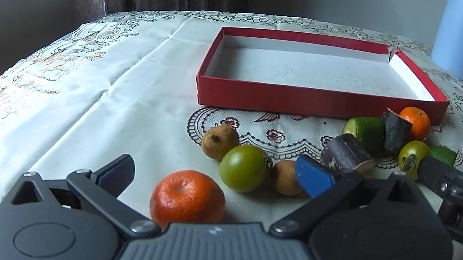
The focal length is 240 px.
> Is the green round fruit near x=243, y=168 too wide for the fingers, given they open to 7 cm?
no
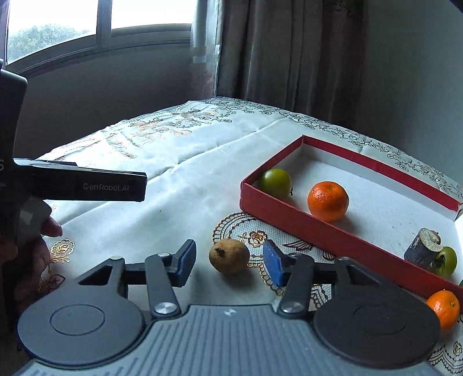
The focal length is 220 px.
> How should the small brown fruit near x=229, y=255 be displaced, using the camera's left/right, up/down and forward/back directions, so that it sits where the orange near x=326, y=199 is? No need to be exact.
right by 10 cm, up by 4 cm, forward by 4 cm
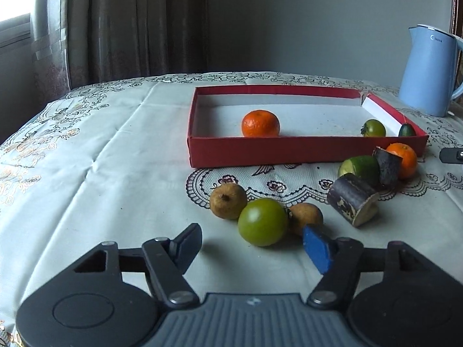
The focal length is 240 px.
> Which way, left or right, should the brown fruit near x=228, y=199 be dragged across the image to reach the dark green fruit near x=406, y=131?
right
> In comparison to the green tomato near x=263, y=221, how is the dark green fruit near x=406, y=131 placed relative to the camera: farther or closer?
farther
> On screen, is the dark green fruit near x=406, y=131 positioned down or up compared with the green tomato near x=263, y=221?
up
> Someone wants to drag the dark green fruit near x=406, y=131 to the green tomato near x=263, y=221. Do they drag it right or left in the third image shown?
left
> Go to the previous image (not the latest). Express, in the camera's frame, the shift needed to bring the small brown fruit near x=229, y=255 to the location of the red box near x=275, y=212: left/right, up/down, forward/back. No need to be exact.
right by 4 cm, up by 3 cm, forward by 4 cm
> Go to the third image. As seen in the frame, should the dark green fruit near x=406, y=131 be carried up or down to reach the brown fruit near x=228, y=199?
down
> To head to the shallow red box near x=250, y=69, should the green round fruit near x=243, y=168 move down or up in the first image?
up
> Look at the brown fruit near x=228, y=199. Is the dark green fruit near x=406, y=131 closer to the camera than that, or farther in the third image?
farther
